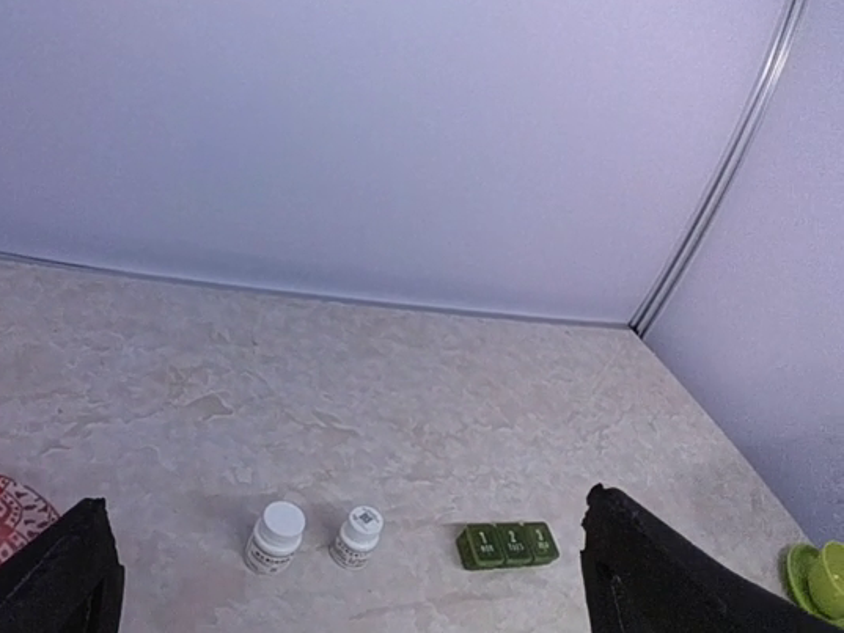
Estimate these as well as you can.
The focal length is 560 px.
the green pill box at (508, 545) lateral side vs the fingertips = Right
axial distance tip to the green pill box = 197 mm
